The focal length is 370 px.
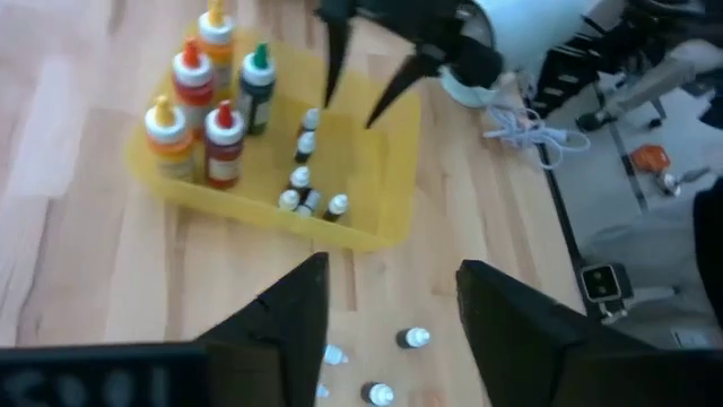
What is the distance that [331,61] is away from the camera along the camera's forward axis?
297 millimetres

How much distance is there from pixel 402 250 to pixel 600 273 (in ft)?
0.86

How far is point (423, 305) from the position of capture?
1.317ft

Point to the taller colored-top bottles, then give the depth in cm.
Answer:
[224, 132], 29.1 cm

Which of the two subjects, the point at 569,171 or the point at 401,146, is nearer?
the point at 401,146

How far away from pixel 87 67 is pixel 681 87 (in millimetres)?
2741

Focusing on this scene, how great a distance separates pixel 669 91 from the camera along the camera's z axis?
73.11 inches

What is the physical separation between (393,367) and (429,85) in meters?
0.39

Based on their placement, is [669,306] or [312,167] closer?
[312,167]

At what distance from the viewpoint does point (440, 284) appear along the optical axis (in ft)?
1.38

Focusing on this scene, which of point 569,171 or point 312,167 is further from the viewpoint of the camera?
point 569,171

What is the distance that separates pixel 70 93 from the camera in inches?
13.96

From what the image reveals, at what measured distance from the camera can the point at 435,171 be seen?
0.48 metres

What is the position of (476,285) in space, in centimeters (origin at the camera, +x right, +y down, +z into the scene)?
(2.8, 2.0, 9.1)

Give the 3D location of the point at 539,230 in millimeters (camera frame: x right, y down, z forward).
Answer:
(242, 32, 504)

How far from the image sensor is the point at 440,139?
1.655 ft

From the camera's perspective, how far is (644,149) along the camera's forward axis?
7.122ft

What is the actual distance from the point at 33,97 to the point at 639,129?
2.91 m
